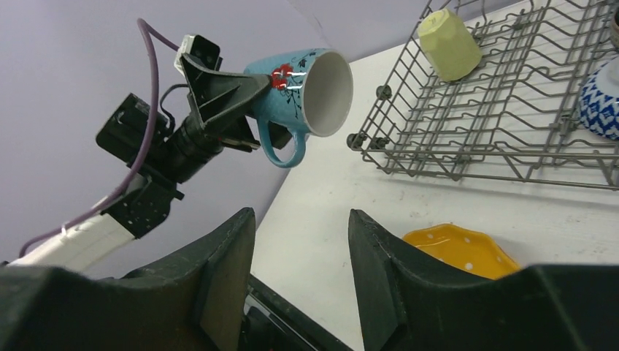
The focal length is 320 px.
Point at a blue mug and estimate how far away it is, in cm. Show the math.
Position in the image: (306, 102)
Endpoints: (255, 118), (352, 94)
Span in pixels = √((352 − 255)² + (118 − 94)²) = 100 px
Actual span ≈ 10.1 cm
Depth = focal length × actual span ÷ span in pixels = 320 × 10.1 ÷ 100 = 32.3 cm
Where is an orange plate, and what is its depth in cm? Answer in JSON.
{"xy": [463, 248], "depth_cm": 37.2}
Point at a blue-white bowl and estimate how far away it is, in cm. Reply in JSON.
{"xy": [598, 99], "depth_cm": 35.0}
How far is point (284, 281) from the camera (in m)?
0.665
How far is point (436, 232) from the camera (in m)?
0.399
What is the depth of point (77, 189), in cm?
66.5
